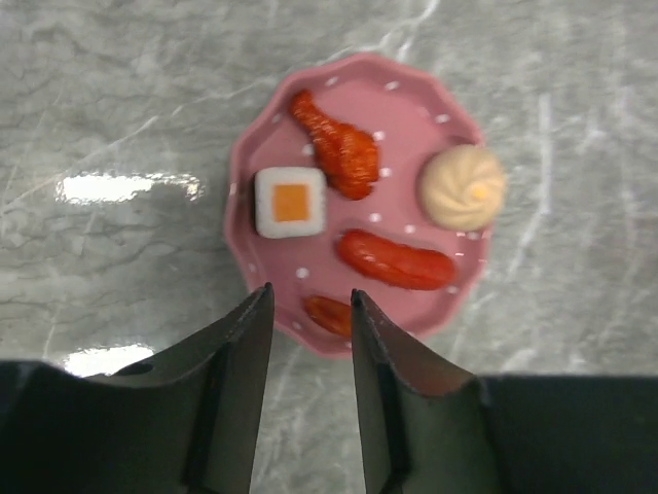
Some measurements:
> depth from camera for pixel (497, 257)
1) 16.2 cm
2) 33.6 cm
2) 33.6 cm
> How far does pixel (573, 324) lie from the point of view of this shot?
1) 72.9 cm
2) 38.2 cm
2) 38.2 cm
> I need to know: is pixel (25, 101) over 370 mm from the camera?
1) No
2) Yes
1) No
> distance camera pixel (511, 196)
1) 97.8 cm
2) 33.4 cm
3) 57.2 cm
2) 33.4 cm
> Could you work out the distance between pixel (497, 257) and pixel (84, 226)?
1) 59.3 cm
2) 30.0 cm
2) 30.0 cm
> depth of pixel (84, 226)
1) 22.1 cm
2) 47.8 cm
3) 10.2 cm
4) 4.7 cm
1) 22.1 cm
